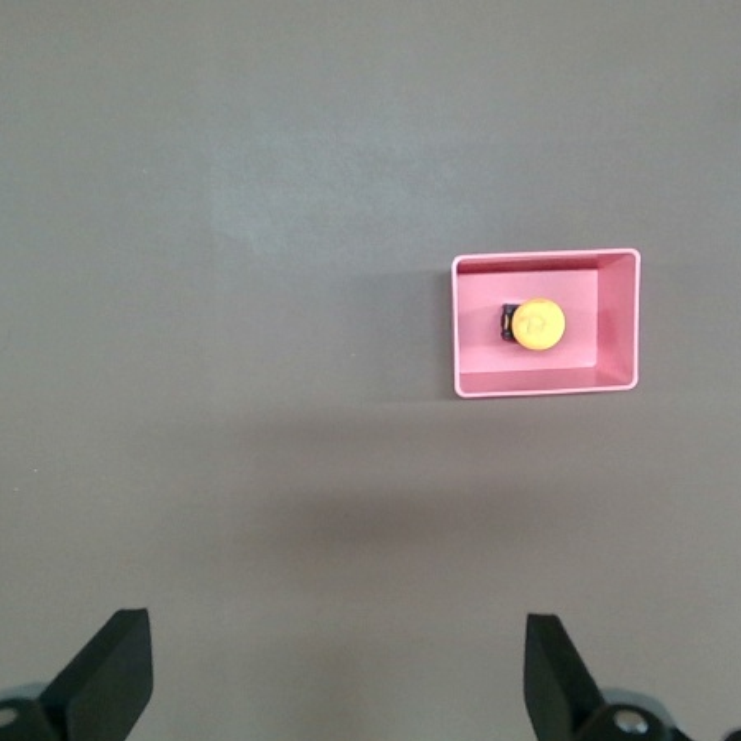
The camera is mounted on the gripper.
What's the distance between the gripper's fingertips and the yellow button?
Answer:
35.5 cm
